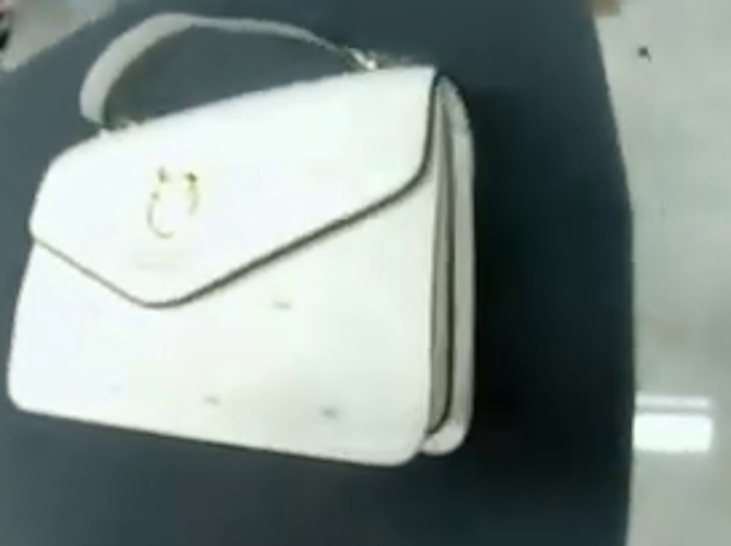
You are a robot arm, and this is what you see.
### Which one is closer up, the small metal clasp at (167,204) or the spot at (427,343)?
spot at (427,343)

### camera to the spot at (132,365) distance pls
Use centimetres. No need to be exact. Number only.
20

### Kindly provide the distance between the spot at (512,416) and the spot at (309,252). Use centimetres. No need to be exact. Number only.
10

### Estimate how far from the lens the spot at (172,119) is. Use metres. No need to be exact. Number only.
0.22

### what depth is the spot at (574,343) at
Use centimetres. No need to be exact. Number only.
20

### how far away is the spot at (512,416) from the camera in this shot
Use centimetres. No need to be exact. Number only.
20

